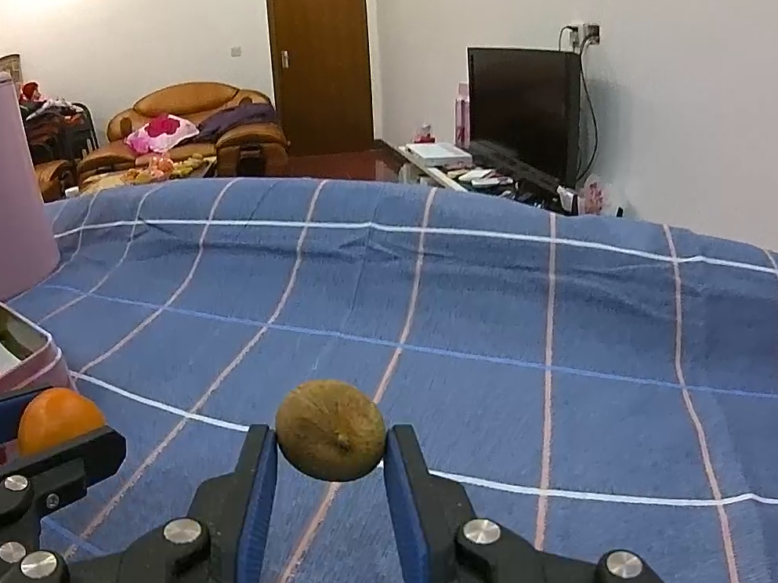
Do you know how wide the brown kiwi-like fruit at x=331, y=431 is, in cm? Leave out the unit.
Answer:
2.7
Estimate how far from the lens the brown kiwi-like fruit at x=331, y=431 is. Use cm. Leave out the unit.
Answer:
11.3
